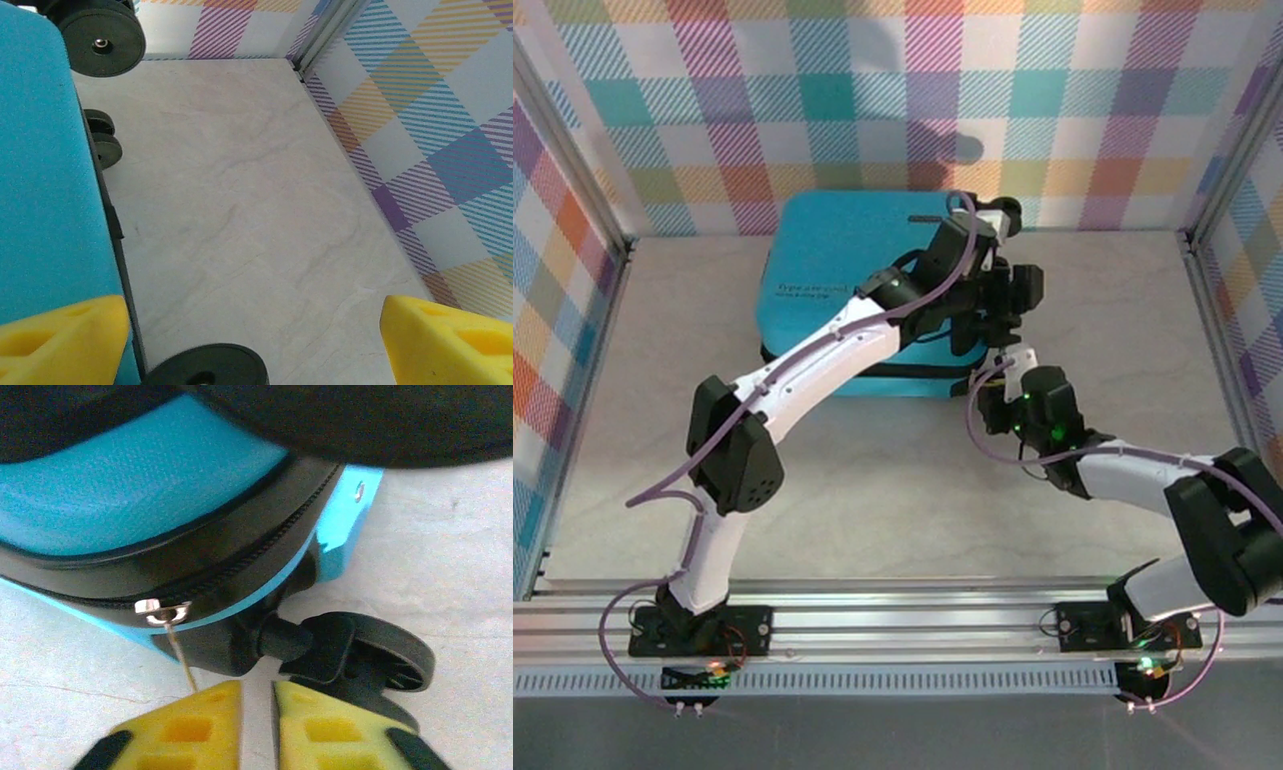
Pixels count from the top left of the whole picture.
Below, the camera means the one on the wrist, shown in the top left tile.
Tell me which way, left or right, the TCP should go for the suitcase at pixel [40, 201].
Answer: Left.
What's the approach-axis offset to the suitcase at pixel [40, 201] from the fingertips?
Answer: 0.025 metres.
